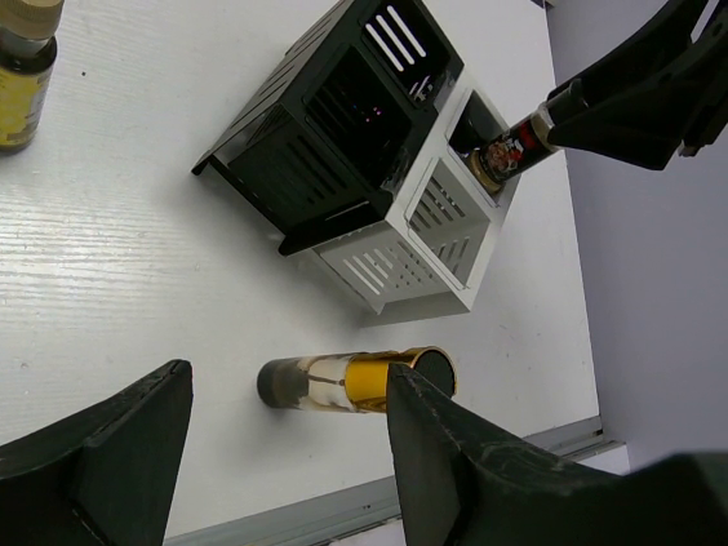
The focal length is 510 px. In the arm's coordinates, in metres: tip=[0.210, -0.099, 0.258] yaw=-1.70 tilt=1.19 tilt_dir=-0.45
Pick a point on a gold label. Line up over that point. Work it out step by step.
Gold label: pixel (0, 102)
Going straight down, the gripper lands at: (76, 393)
Error right in the picture ≈ -0.069 m
Error up in the picture ≈ 0.154 m
Picture right, in the arm's axes = (cos(yaw), sin(yaw)) = (cos(-1.70), sin(-1.70)) = (-0.129, -0.992)
Picture up, in the arm's axes = (-sin(yaw), cos(yaw)) = (0.992, -0.129)
Move = error right × picture right + error up × picture up = -0.069 × (-0.129, -0.992) + 0.154 × (0.992, -0.129) = (0.162, 0.049) m
Goal = tip + move = (0.210, -0.099) + (0.162, 0.049) = (0.372, -0.050) m
Distance to move = √(0.162² + 0.049²) = 0.169 m
Lined up before the move (within 0.02 m)? 0.169 ≥ 0.02, so no
